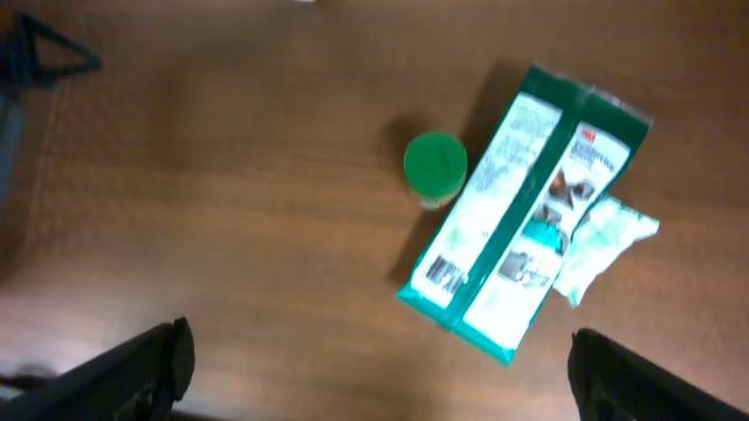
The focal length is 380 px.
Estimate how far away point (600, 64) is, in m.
0.479
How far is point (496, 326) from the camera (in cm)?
39.4
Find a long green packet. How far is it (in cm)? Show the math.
Position in the image: (570, 133)
Opposite edges: (451, 330), (595, 89)
Apparent size = √((595 - 451)² + (330 - 89)²) = 281 px
True size ≈ 30.3 cm
Distance = focal length × true size / apparent size = 380 × 30.3 / 281 = 41.0 cm
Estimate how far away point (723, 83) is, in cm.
44.7
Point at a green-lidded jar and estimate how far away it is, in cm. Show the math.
Position in the image: (435, 159)
Opposite edges: (405, 170), (466, 170)
Apparent size = 466 - 405 = 61 px
True size ≈ 6.2 cm
Distance = focal length × true size / apparent size = 380 × 6.2 / 61 = 38.6 cm
